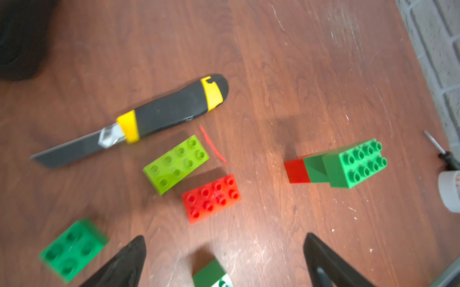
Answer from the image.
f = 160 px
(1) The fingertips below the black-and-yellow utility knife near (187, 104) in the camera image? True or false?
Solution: true
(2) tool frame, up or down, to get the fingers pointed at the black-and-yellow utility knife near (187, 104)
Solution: up
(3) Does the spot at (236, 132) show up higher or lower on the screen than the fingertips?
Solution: higher
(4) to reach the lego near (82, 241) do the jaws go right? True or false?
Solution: false
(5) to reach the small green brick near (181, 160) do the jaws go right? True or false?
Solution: false
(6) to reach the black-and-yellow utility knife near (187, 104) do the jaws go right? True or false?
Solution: false
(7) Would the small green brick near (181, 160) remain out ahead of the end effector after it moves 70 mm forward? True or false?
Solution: true
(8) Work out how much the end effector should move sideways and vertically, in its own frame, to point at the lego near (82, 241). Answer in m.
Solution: 0.125 m to the left, 0.042 m down
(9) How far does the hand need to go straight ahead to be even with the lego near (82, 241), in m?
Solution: ~0.027 m
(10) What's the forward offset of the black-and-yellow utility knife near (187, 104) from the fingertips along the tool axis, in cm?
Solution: ~13.3 cm
